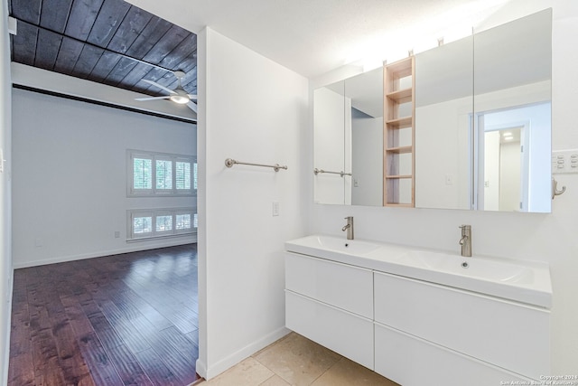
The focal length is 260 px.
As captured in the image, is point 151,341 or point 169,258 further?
point 169,258

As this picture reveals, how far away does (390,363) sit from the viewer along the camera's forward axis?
1.45 metres

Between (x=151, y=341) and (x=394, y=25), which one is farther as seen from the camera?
(x=151, y=341)

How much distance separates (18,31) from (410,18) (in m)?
3.81

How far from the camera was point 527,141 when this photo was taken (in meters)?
1.38

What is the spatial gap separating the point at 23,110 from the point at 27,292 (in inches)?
115

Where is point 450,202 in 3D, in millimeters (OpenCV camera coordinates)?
(1003, 62, 1612)

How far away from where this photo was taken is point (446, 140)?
1.64 m

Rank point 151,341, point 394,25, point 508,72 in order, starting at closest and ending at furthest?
point 508,72, point 394,25, point 151,341

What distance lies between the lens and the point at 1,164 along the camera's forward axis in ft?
4.40

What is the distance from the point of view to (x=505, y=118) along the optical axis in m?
1.45

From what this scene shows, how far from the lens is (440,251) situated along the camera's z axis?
1.66 m

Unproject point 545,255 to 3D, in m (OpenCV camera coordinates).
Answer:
(1.32, 0.32, 1.34)

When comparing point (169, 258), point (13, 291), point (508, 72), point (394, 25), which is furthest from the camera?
point (169, 258)

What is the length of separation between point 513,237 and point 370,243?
2.70 feet

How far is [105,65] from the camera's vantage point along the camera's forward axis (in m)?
3.53

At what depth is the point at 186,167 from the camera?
614 centimetres

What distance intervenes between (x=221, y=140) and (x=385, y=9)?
130 cm

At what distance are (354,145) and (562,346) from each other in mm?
1644

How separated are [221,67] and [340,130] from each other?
3.48 ft

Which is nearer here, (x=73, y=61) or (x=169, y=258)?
(x=73, y=61)

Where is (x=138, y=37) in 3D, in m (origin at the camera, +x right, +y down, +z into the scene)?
(-1.58, -1.63, 2.72)

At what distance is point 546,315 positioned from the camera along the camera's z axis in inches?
40.1
